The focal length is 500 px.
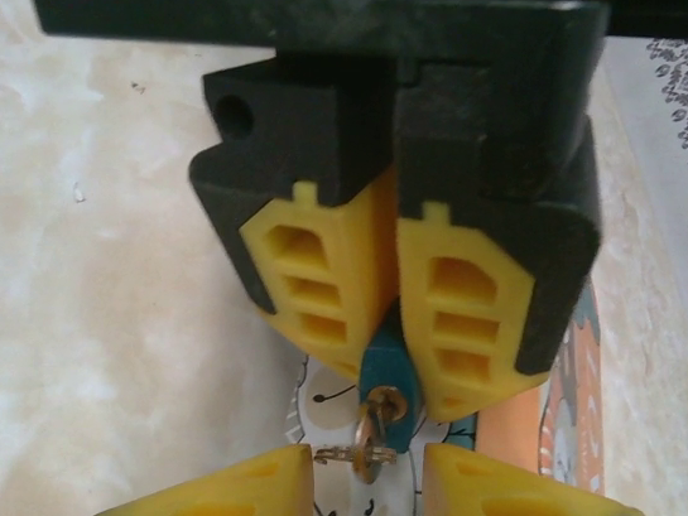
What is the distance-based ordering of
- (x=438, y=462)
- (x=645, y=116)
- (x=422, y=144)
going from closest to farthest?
1. (x=422, y=144)
2. (x=438, y=462)
3. (x=645, y=116)

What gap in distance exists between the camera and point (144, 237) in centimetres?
19.3

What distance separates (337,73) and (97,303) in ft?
0.475

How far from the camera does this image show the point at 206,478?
0.075 m

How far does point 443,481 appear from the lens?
0.241 ft

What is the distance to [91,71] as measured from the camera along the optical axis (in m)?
0.205

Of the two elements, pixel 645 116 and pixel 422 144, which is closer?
pixel 422 144

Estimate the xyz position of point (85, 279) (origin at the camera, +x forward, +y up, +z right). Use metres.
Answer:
(0.175, -0.008, -0.090)

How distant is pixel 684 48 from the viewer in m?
0.543

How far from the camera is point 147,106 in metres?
0.213

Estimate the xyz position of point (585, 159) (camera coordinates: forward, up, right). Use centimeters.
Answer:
(6.1, 1.2, 3.0)

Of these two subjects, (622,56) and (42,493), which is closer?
(42,493)

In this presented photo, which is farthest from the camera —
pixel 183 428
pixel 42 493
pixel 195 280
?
pixel 195 280

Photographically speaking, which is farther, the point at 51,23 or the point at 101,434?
the point at 101,434

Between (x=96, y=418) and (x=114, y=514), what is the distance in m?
0.110

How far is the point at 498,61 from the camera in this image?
0.048 meters

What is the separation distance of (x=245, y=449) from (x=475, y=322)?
0.441ft

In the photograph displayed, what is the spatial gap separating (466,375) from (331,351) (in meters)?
0.027

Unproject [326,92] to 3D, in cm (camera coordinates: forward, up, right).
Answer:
(6.1, 2.0, -0.2)

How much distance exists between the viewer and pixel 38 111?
18.7 cm

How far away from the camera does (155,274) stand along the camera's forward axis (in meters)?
0.190

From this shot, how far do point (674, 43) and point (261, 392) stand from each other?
2.027 feet

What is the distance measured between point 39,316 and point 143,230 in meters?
0.047
